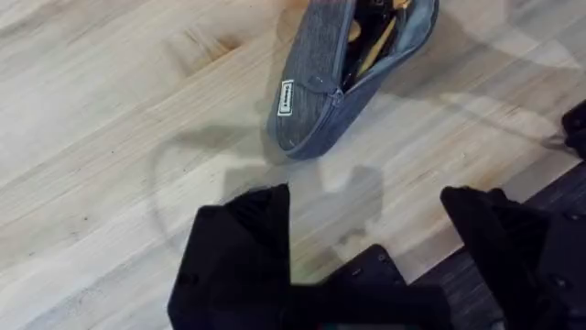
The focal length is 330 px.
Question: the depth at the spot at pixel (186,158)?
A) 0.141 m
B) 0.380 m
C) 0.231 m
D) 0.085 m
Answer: B

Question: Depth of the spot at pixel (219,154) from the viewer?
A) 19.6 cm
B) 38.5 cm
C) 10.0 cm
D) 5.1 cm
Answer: B

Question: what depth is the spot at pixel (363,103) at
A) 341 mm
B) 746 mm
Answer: A

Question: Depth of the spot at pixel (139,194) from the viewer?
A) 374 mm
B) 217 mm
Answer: A

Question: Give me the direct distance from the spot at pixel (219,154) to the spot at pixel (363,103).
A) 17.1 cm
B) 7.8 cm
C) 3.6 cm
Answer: A

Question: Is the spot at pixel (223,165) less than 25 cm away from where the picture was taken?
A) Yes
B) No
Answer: B

